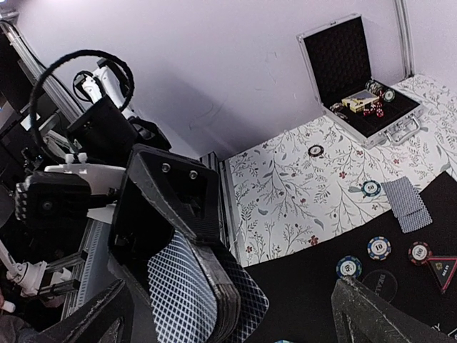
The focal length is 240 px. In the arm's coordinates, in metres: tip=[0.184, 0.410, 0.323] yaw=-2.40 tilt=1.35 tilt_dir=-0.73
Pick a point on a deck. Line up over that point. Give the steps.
Deck: pixel (189, 304)
Going straight down, the gripper lands at: (232, 294)
Gap right in the picture ≈ -0.026 m
Gap up in the picture ≈ 0.001 m
Picture right, in the arm's axes = (cos(yaw), sin(yaw)) = (cos(-2.40), sin(-2.40)) = (-0.737, -0.675)
Picture up, in the arm's axes = (-sin(yaw), cos(yaw)) = (0.675, -0.737)
Move = gap right × picture right + gap up × picture up = -0.026 × (-0.737, -0.675) + 0.001 × (0.675, -0.737) = (0.020, 0.017) m
Goal = tip + move = (0.184, 0.410) + (0.020, 0.017) = (0.204, 0.427) m
Length of the move = √(0.020² + 0.017²) = 0.026 m
Lined up before moving (within 0.02 m)? 0.026 ≥ 0.02, so no
